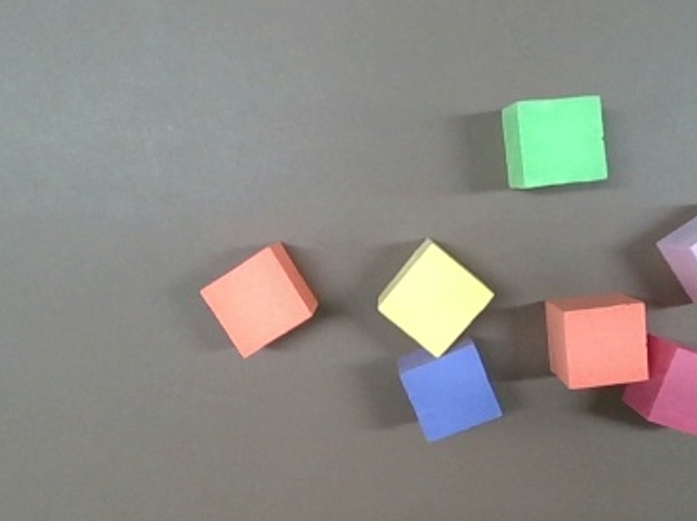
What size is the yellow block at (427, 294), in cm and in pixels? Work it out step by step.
True size ≈ 6.3 cm
Edges: (400, 271), (466, 327)
Size in the image = √((466 - 400)² + (327 - 271)²) = 87 px
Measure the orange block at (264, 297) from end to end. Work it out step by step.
True size ≈ 6.7 cm
Edges: (222, 325), (299, 275)
Size in the image = √((299 - 222)² + (325 - 275)²) = 92 px
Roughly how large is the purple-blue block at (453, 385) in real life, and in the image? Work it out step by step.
True size ≈ 6.0 cm
Edges: (412, 402), (486, 373)
Size in the image = √((486 - 412)² + (402 - 373)²) = 79 px
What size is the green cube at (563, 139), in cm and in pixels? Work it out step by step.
True size ≈ 6.6 cm
Edges: (506, 146), (601, 136)
Size in the image = √((601 - 506)² + (146 - 136)²) = 96 px
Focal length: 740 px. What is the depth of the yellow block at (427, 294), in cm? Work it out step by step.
Depth = focal length × true size / size in the image = 740 × 6.3 / 87 = 53.6 cm
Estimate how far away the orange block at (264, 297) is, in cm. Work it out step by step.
Depth = focal length × true size / size in the image = 740 × 6.7 / 92 = 53.9 cm
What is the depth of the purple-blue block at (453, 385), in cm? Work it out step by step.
Depth = focal length × true size / size in the image = 740 × 6.0 / 79 = 56.2 cm
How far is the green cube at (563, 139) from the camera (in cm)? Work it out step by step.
Depth = focal length × true size / size in the image = 740 × 6.6 / 96 = 50.9 cm
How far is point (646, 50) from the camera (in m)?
0.569
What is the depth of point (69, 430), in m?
0.620
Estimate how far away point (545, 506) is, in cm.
62.9
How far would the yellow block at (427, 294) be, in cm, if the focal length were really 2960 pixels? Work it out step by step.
Depth = focal length × true size / size in the image = 2960 × 6.3 / 87 = 214.3 cm
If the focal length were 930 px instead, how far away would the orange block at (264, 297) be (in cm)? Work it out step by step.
Depth = focal length × true size / size in the image = 930 × 6.7 / 92 = 67.7 cm
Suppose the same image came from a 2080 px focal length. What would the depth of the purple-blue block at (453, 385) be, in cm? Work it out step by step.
Depth = focal length × true size / size in the image = 2080 × 6.0 / 79 = 158.0 cm
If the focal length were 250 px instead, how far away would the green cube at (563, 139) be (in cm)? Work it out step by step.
Depth = focal length × true size / size in the image = 250 × 6.6 / 96 = 17.2 cm
